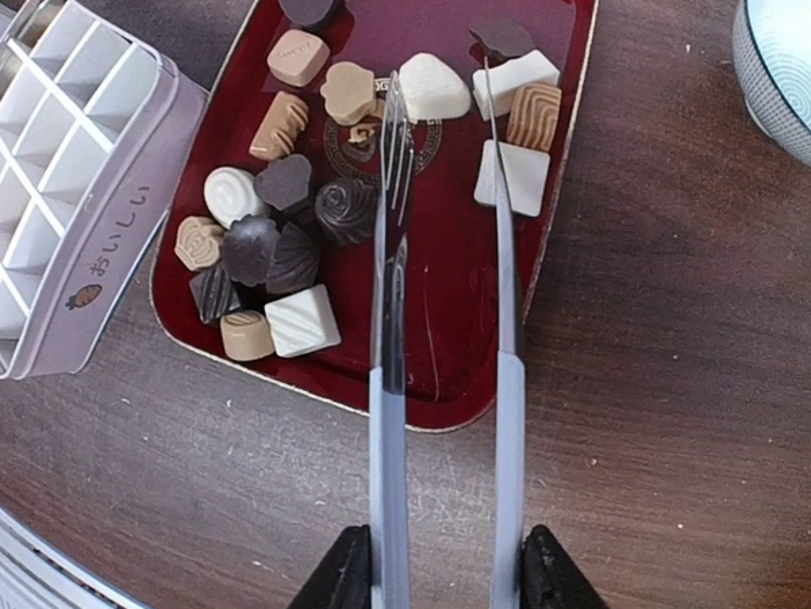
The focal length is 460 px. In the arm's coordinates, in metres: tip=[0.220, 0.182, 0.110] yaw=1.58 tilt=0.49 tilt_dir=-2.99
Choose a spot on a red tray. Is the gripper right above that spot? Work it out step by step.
Red tray: at (388, 20)
Spot straight below the gripper: (462, 442)
Offset right in the image ~ -0.031 m
Offset up in the image ~ 0.205 m
Image right, in the arm's axes = (cos(yaw), sin(yaw)) = (cos(1.58), sin(1.58)) = (-0.009, 1.000)
Image up, in the arm's axes = (-sin(yaw), cos(yaw)) = (-1.000, -0.009)
Move = offset right * image right + offset up * image up = -0.031 * (-0.009, 1.000) + 0.205 * (-1.000, -0.009) = (-0.205, -0.033) m
New position = tip + move = (0.220, 0.182) + (-0.205, -0.033) = (0.015, 0.149) m
Distance to move = sqrt((-0.205)**2 + (-0.033)**2) = 0.208 m
Lined up (within 0.02 m)? 0.208 >= 0.02, so no
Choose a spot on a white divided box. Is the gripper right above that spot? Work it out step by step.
White divided box: at (79, 263)
Spot straight below the gripper: (462, 442)
Offset right in the image ~ -0.171 m
Offset up in the image ~ 0.081 m
Image right, in the arm's axes = (cos(yaw), sin(yaw)) = (cos(1.58), sin(1.58)) = (-0.009, 1.000)
Image up, in the arm's axes = (-sin(yaw), cos(yaw)) = (-1.000, -0.009)
Move = offset right * image right + offset up * image up = -0.171 * (-0.009, 1.000) + 0.081 * (-1.000, -0.009) = (-0.079, -0.172) m
New position = tip + move = (0.220, 0.182) + (-0.079, -0.172) = (0.141, 0.010) m
Distance to move = sqrt((-0.079)**2 + (-0.172)**2) = 0.189 m
Lined up (within 0.02 m)? 0.189 >= 0.02, so no
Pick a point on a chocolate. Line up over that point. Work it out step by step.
Chocolate: at (346, 203)
Spot straight below the gripper: (462, 442)
Offset right in the image ~ -0.044 m
Offset up in the image ~ 0.101 m
Image right, in the arm's axes = (cos(yaw), sin(yaw)) = (cos(1.58), sin(1.58)) = (-0.009, 1.000)
Image up, in the arm's axes = (-sin(yaw), cos(yaw)) = (-1.000, -0.009)
Move = offset right * image right + offset up * image up = -0.044 * (-0.009, 1.000) + 0.101 * (-1.000, -0.009) = (-0.101, -0.045) m
New position = tip + move = (0.220, 0.182) + (-0.101, -0.045) = (0.119, 0.137) m
Distance to move = sqrt((-0.101)**2 + (-0.045)**2) = 0.111 m
Lined up already (within 0.02 m)? 0.111 >= 0.02, so no
